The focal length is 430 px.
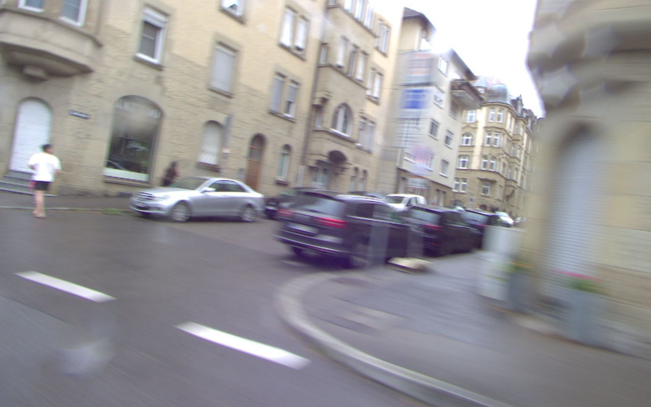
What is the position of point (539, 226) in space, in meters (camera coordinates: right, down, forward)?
(3.30, 0.34, 6.49)

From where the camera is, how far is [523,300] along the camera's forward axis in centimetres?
632

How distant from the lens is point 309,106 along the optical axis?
2440 centimetres

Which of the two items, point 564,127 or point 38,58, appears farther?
point 38,58

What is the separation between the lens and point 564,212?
20.8 ft

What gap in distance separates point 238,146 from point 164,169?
159 inches

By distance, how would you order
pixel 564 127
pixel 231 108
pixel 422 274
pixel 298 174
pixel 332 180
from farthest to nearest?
pixel 332 180, pixel 298 174, pixel 231 108, pixel 422 274, pixel 564 127

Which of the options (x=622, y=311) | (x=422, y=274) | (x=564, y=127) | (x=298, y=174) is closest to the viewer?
(x=622, y=311)

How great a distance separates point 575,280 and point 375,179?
25700mm

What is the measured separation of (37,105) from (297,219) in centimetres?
1135

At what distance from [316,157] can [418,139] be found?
57.4ft

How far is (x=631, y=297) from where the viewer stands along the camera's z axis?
15.9ft

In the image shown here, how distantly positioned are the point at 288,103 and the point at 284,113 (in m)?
2.98

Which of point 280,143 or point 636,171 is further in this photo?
point 280,143

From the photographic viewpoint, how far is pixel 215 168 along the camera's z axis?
19604 mm

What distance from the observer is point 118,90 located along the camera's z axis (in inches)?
618

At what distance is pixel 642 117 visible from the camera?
497 cm

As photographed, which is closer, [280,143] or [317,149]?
[280,143]

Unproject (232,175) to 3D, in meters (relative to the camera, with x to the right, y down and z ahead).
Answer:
(-4.42, -1.29, 20.44)

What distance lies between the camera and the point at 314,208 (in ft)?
28.0

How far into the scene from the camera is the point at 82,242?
27.5ft

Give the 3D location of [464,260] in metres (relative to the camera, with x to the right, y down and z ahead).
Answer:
(4.17, 1.64, 12.64)

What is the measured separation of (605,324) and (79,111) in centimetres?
1584
